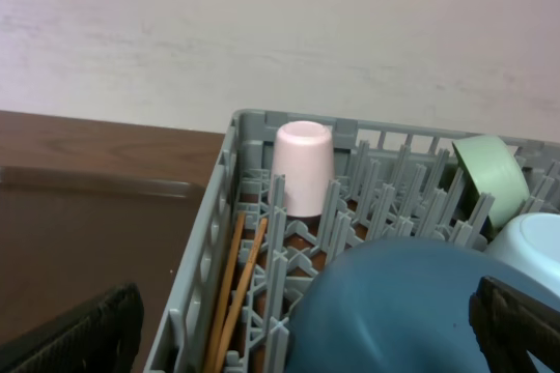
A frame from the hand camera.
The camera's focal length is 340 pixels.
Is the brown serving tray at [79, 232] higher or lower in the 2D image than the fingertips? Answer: Higher
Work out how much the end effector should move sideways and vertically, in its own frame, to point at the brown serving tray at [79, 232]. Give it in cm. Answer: Left: 22.9 centimeters, down: 11.6 centimeters
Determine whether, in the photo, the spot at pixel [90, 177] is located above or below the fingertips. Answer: Above
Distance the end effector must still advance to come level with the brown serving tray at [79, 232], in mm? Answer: 218 millimeters
